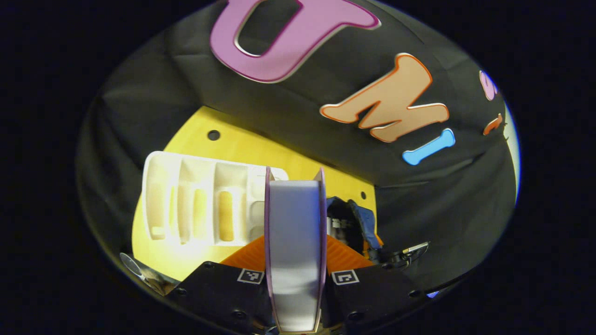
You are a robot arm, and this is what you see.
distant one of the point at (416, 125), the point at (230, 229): the point at (230, 229)
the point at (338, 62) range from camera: 19.9 cm
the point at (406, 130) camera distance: 35.7 cm
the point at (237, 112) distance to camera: 45.3 cm
